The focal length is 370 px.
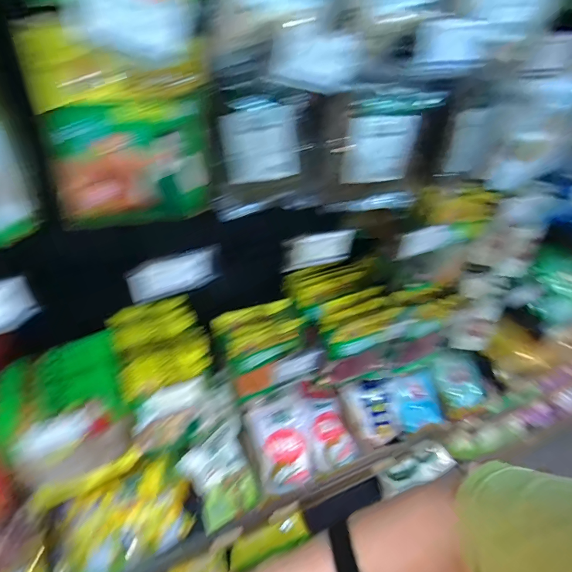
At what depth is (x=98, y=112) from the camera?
1.225 ft

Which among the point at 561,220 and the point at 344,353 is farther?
the point at 561,220

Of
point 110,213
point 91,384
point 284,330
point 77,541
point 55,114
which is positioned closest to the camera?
point 55,114

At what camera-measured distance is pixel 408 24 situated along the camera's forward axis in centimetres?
39.7

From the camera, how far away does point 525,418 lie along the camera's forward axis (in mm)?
1673

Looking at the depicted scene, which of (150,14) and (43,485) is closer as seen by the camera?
(150,14)

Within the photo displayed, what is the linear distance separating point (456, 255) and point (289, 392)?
0.544 meters

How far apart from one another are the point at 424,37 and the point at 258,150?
22.7 centimetres

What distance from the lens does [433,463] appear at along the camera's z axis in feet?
4.814

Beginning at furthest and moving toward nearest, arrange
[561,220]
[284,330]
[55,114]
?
1. [561,220]
2. [284,330]
3. [55,114]

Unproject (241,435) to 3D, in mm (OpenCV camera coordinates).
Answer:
(-117, 392, 997)

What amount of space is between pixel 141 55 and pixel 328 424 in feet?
3.208

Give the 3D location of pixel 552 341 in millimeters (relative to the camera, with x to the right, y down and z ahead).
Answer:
(835, 173, 1170)

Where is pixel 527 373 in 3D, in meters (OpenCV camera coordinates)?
(0.879, 0.318, 1.365)

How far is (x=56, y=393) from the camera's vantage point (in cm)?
56.8

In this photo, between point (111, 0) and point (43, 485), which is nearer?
point (111, 0)

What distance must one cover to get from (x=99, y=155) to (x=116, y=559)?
0.835 meters

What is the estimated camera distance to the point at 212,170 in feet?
1.563

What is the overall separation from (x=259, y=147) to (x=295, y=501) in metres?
0.900

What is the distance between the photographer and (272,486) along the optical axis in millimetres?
974

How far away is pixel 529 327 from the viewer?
1127 millimetres

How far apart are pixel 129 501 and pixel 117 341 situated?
1.306ft

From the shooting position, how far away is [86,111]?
0.369 meters
